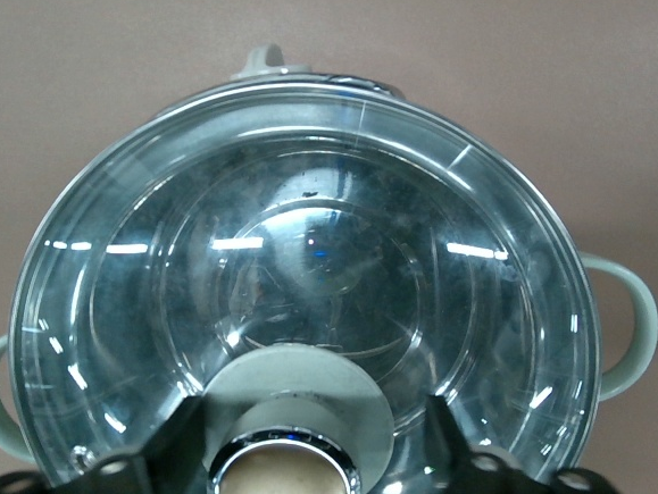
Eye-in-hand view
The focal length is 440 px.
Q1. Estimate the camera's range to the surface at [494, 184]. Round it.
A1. About 16 centimetres from the camera.

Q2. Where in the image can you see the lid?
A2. [306, 251]

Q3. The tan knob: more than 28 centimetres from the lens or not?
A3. No

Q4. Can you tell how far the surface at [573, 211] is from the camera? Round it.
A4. Close to 30 centimetres.

